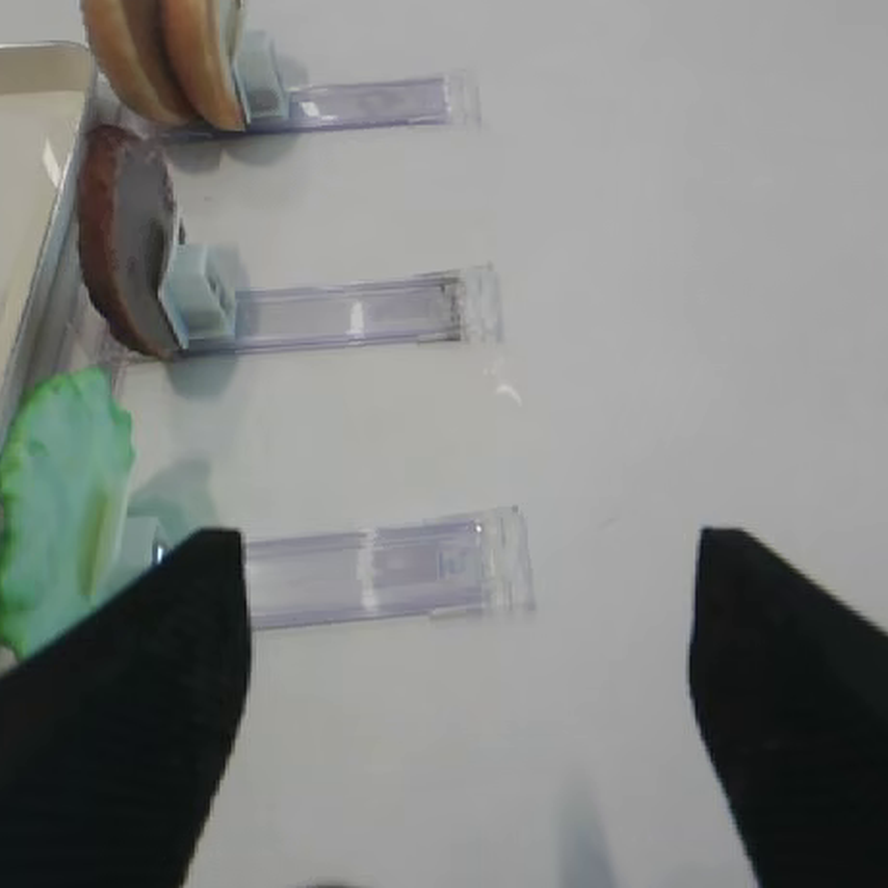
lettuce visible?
yes

